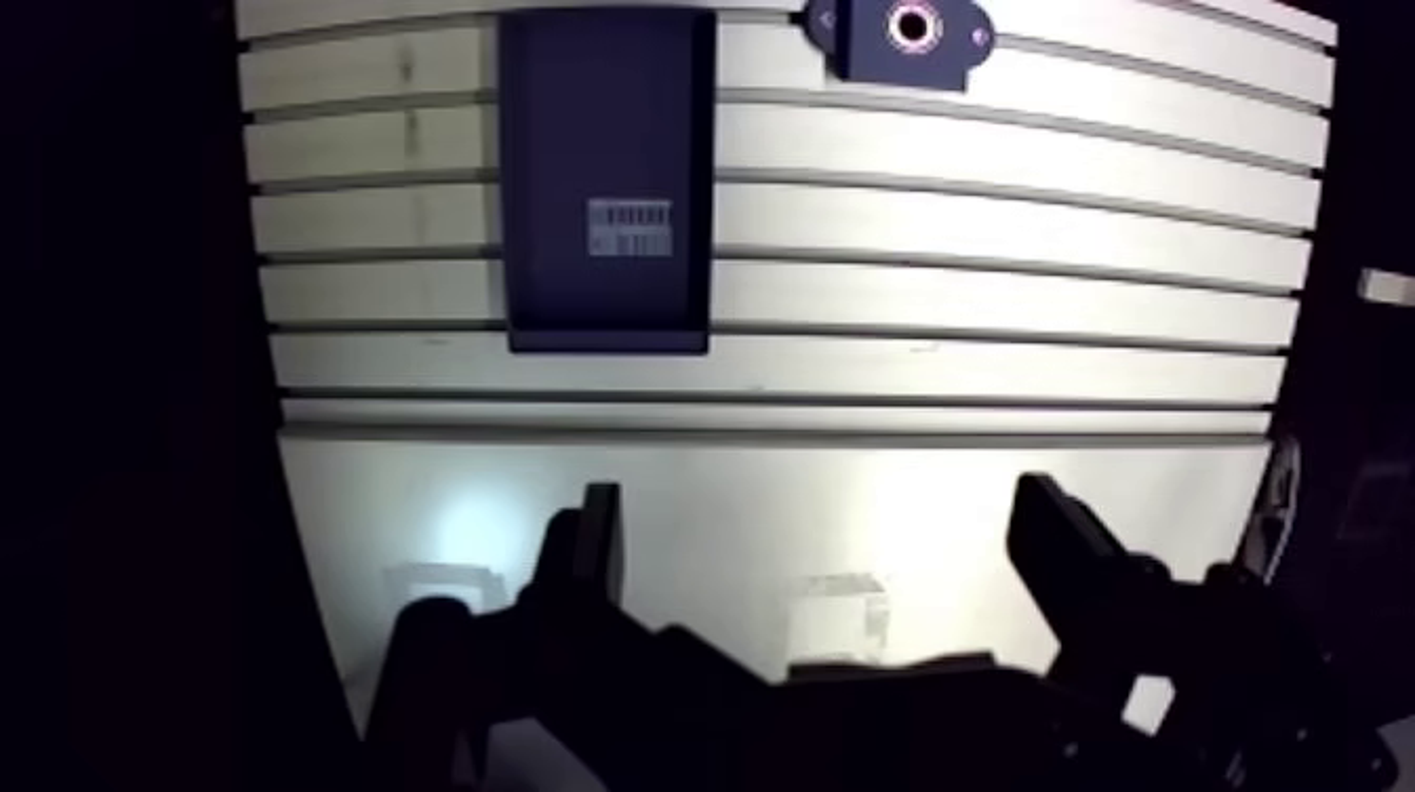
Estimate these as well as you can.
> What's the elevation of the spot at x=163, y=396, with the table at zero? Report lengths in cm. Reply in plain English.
Its height is 13.4 cm.
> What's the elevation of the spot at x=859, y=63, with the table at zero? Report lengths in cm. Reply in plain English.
Its height is 2.9 cm.
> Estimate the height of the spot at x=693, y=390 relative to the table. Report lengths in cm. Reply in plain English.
It's 0.0 cm up.
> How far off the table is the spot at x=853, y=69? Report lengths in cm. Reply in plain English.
Its height is 2.9 cm.
